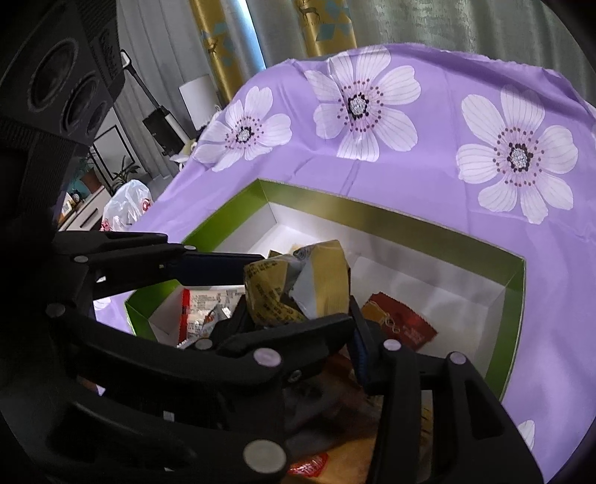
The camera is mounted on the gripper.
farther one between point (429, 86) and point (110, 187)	point (110, 187)
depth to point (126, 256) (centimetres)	7.8
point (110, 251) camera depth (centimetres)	8.4
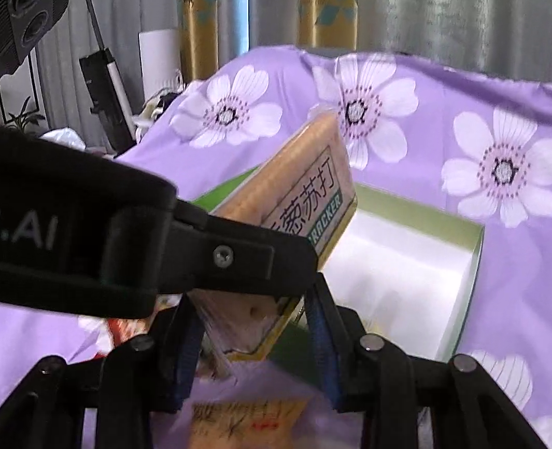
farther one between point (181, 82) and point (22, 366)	point (181, 82)
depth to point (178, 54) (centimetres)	106.5
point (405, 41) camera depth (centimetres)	80.0
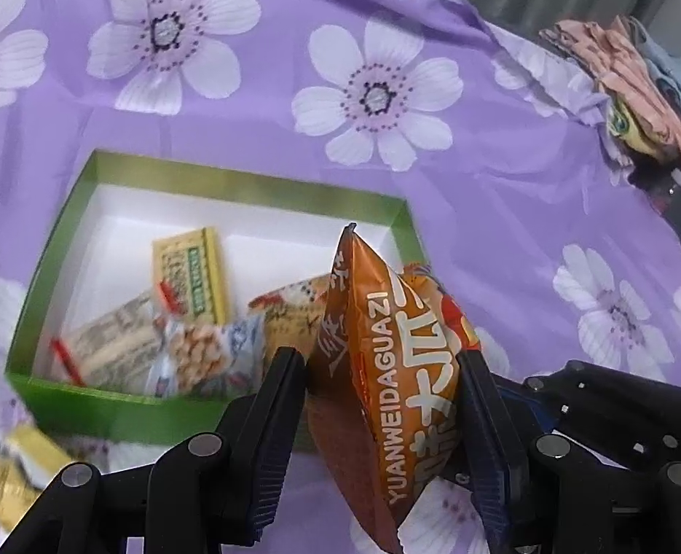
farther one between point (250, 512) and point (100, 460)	point (100, 460)
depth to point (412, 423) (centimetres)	10.0
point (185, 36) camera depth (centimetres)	46.6
